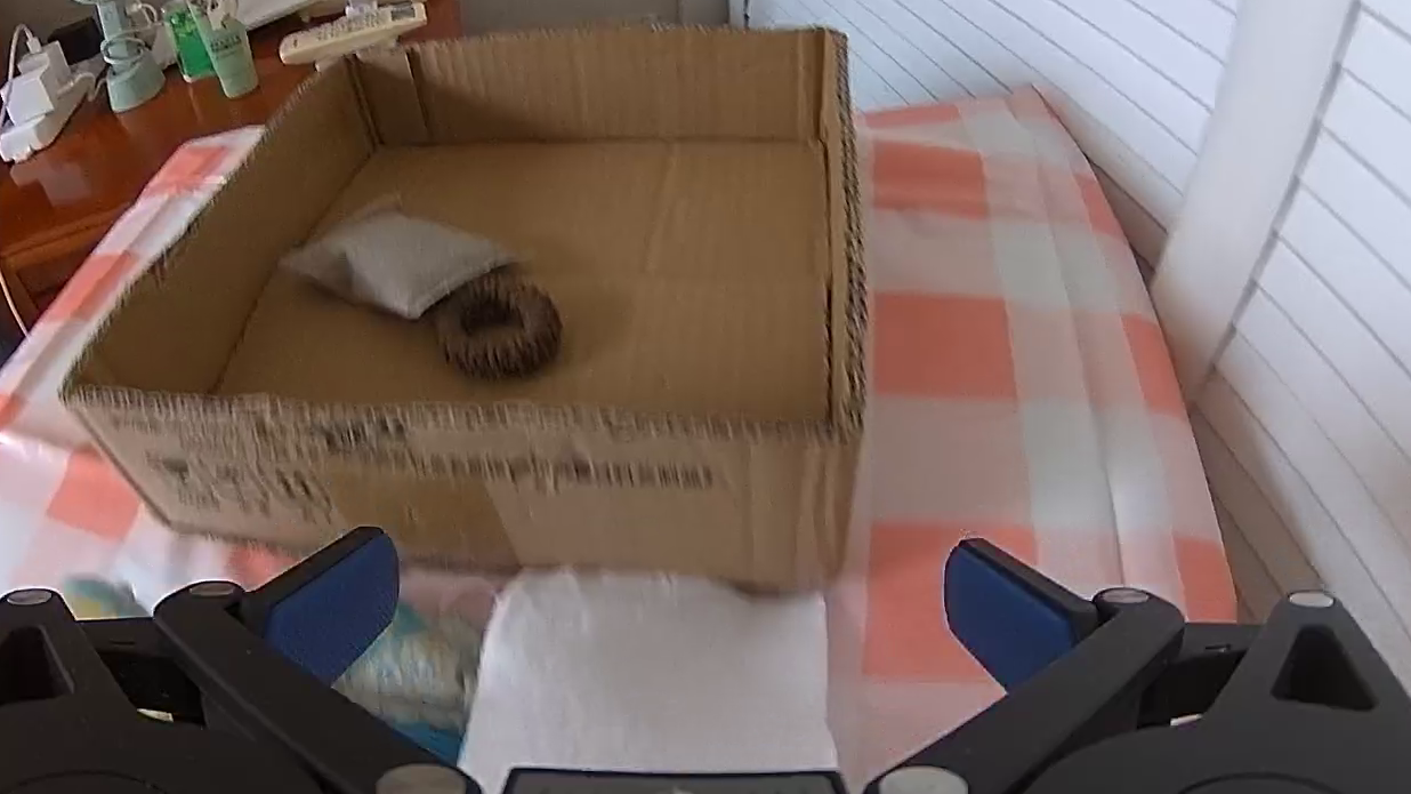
**If you push the grey cloth at 402,264 toward the centre of the photo, on which side of it are you, left or right? Return JSON.**
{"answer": "left"}

**Would making a life-size cutout of the brown scrunchie at 497,326 as large as the cardboard box at 668,181 really is require scaling it up? Return JSON.**
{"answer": "yes"}

**If told to leave out the wider object, which of the cardboard box at 668,181 or the brown scrunchie at 497,326 would you keep? Return JSON.**
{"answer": "the brown scrunchie"}

**Does dragging the grey cloth at 402,264 leftward take it away from the middle of the image? Return JSON.**
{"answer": "yes"}

